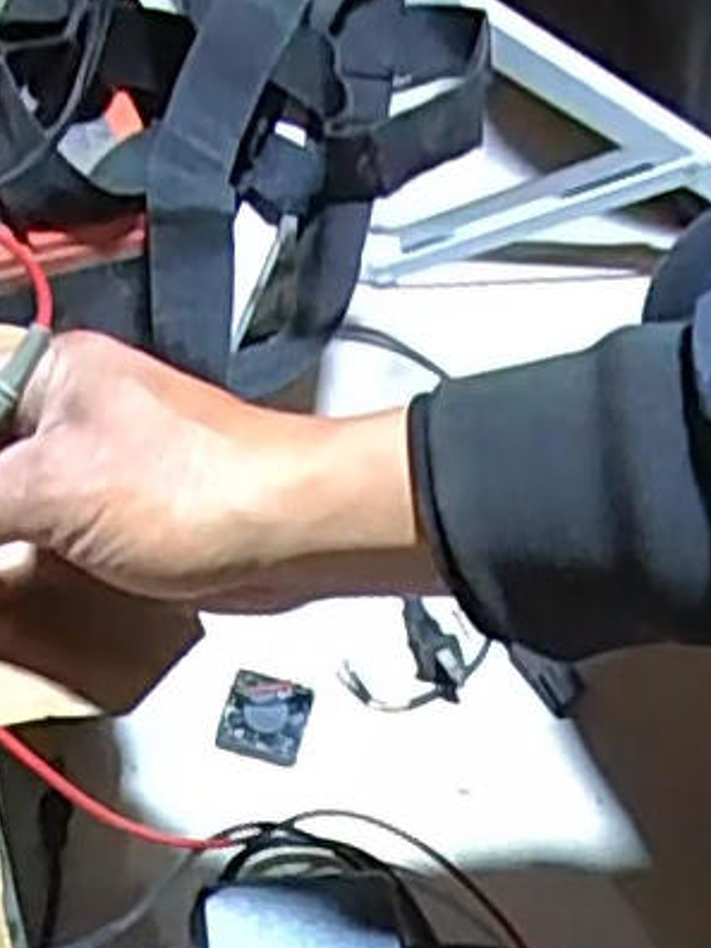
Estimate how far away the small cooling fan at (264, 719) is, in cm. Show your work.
Endpoints: (276, 677), (252, 759)
Physical size ≈ 4.0 cm
Size in pixels = sqrt((276 - 252)^2 + (759 - 677)^2) = 85 px
Focal length ≈ 1400 px
Depth = focal length * physical size / size in pixels = 1400 * 4.0 / 85 = 65.9 cm
